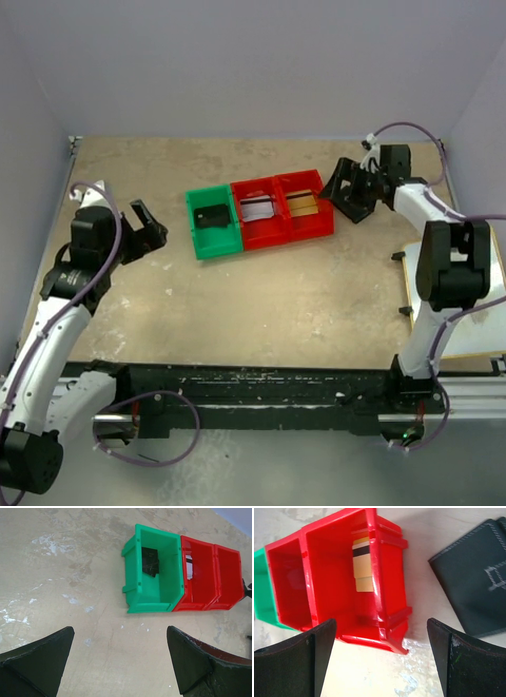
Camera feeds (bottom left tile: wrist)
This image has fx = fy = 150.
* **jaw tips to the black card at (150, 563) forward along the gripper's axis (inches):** 10
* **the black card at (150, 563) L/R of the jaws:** right
